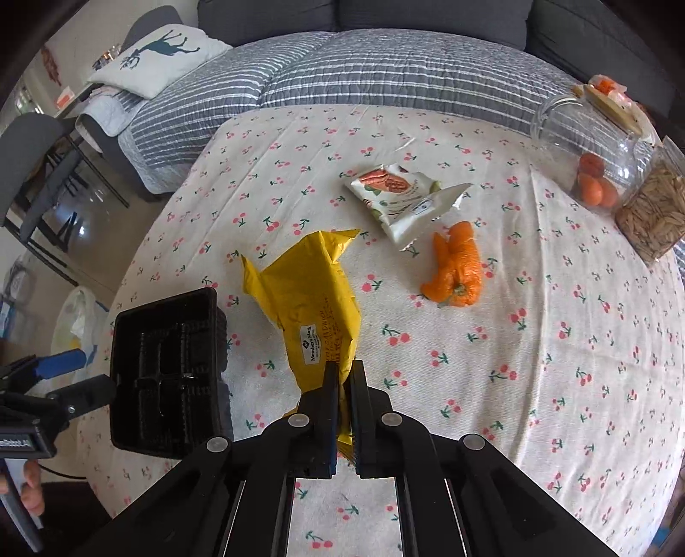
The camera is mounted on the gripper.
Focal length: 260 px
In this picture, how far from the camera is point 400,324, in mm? 173 mm
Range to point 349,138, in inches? 10.2 in
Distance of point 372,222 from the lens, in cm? 20.8 cm
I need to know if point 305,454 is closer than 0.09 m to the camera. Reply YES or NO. YES
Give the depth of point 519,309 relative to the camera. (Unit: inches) 6.3 in
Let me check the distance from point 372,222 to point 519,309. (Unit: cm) 13.4 cm
